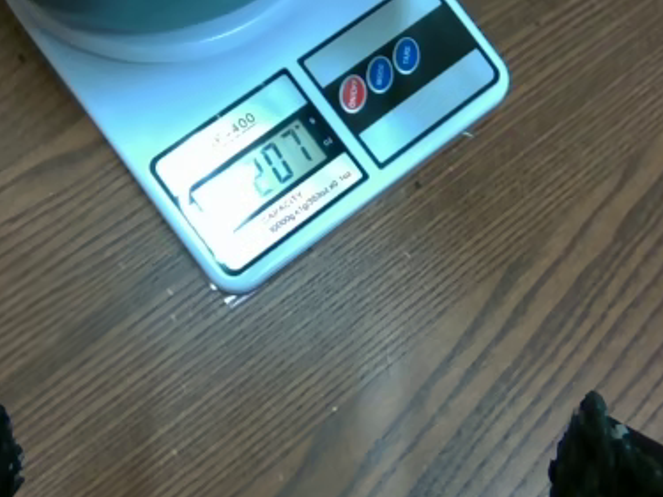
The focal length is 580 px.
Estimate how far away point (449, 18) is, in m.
0.242
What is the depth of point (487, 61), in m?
0.241
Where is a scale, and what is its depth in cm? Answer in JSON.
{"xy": [267, 110], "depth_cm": 22.8}
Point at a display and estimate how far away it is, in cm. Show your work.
Position in the image: (274, 163)
Edge pixels: (207, 213), (312, 138)
Apparent size = sqrt((312 - 207)**2 + (213 - 138)**2) = 129 px
Real size ~ 5.1 cm
Distance = focal length * real size / apparent size = 580 * 5.1 / 129 = 22.9 cm
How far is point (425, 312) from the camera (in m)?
0.233
